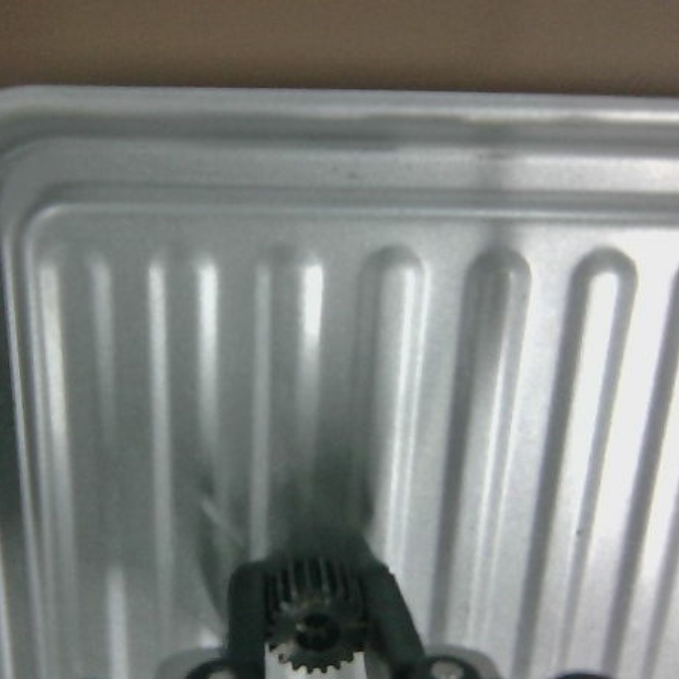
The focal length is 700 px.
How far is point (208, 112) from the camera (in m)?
0.132
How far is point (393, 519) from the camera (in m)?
0.158
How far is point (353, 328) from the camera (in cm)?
14.5
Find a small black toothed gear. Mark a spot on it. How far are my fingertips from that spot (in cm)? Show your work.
Where the fingertips would meet: at (312, 617), depth ≈ 16.0 cm
Small black toothed gear: at (312, 597), depth ≈ 14.3 cm
Ahead = object depth − fingertip depth = 14.3 − 16.0 = -1.7 cm
Right of the fingertips ≈ -0.1 cm
Down from the fingertips ≈ -1.0 cm
Distance = √(ahead² + right² + down²) = √((-1.7)² + (-0.1)² + (-1.0)²) = 2.0 cm
